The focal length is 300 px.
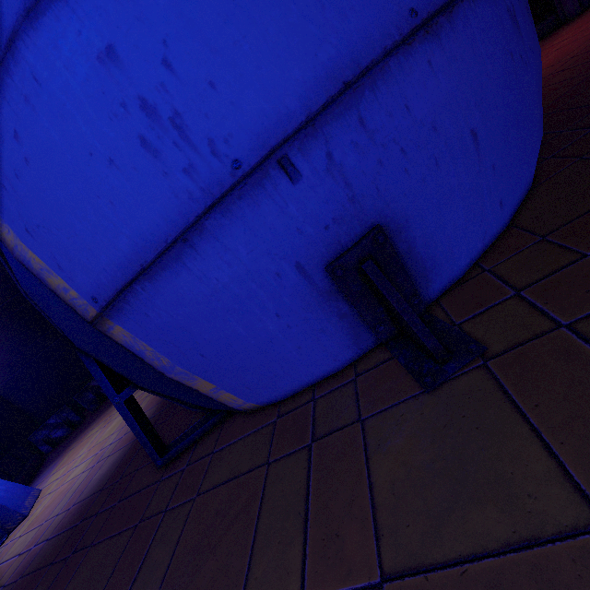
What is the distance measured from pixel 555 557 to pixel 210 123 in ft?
8.00

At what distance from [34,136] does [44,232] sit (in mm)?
616

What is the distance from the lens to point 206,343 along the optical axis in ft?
7.61

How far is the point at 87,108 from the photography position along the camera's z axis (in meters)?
1.71

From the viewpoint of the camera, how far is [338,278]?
2047 mm

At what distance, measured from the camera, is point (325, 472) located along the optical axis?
194cm

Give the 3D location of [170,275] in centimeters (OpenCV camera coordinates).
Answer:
(-86, -14, 203)

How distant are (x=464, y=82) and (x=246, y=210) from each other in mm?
1697

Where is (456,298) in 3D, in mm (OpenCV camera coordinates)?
(1323, 26, 2412)

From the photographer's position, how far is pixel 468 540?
3.95 ft

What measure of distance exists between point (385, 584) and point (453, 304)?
184cm

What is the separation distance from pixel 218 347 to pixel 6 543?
279 inches

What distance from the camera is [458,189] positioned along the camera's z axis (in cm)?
216

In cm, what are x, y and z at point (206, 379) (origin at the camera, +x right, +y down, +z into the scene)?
(-80, 76, 266)

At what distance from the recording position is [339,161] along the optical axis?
182 centimetres

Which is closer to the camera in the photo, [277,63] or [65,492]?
[277,63]

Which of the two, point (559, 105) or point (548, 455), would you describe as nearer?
point (548, 455)

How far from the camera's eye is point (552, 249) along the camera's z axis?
6.98ft

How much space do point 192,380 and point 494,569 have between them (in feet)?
7.67

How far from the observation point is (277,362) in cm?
250

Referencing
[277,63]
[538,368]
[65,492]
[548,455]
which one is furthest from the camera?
[65,492]

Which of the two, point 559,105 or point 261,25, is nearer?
point 261,25

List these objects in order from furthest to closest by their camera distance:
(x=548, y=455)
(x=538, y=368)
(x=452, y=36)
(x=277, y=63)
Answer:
(x=452, y=36) → (x=277, y=63) → (x=538, y=368) → (x=548, y=455)
